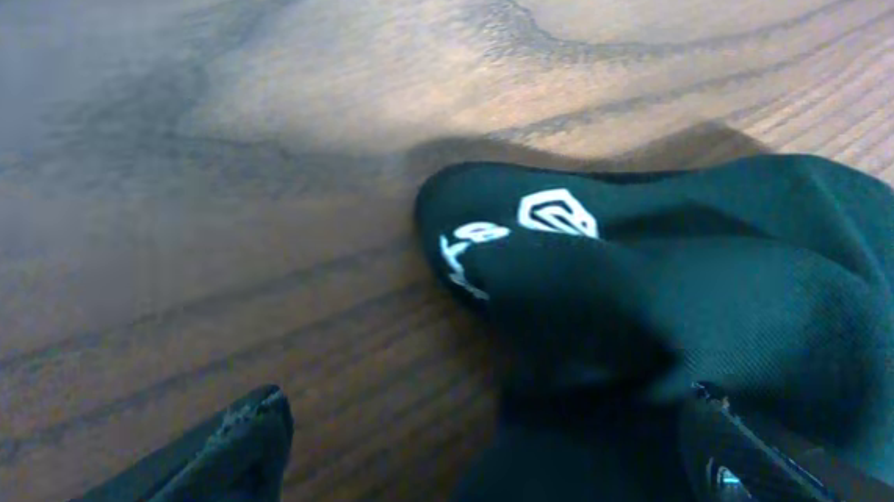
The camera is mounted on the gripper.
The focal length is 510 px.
When the black fabric at x=742, y=277 is dragged toward the photo's centre, which side of it leads, right or left?
A) right
B) left
B
If a hook dragged the black fabric at x=742, y=277 horizontally until it lined up with the picture's centre, would it move right or left?
A) right
B) left
B
